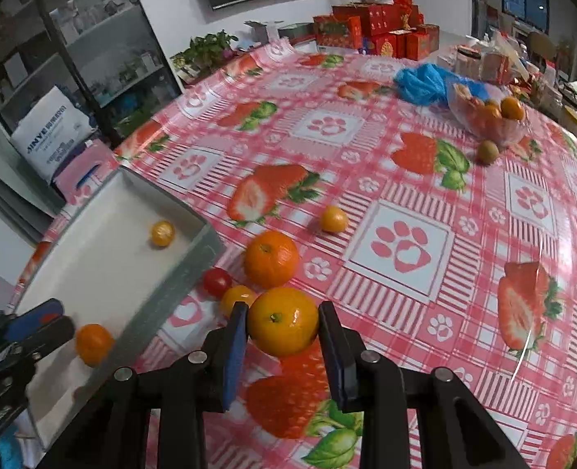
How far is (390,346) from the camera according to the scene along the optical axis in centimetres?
14.1

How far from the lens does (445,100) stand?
28.4 cm

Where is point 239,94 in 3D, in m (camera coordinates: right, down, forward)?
(-0.084, -0.247, 0.391)

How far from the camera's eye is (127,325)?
14.4 cm

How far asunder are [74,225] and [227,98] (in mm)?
319

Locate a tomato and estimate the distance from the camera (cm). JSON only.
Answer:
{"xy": [217, 282], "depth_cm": 17.3}

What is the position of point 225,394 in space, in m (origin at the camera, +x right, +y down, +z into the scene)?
(-0.020, 0.050, 0.066)

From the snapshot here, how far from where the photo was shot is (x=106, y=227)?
0.261 metres

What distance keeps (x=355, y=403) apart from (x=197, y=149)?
33.5 cm

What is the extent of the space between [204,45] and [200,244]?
172.7cm

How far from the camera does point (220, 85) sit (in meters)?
0.395

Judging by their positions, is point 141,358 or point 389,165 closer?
point 141,358

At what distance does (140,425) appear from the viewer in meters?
0.050

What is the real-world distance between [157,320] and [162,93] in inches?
59.27

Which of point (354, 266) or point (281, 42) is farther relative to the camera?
point (281, 42)

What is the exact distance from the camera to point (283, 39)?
464 mm

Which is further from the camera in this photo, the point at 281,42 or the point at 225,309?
the point at 281,42

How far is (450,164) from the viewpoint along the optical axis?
0.218 m
